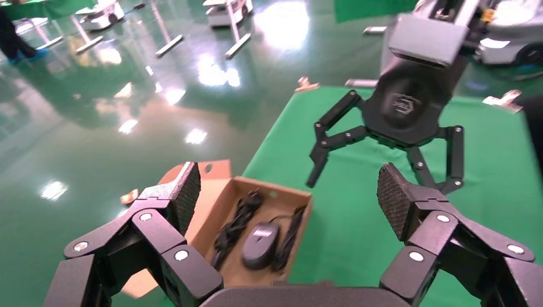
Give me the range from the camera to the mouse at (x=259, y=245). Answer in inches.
Close to 19.7 inches.
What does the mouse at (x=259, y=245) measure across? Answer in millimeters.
56 millimeters or so.
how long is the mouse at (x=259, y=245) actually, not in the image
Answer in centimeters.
I'd put the mouse at (x=259, y=245) at 8.6 centimeters.
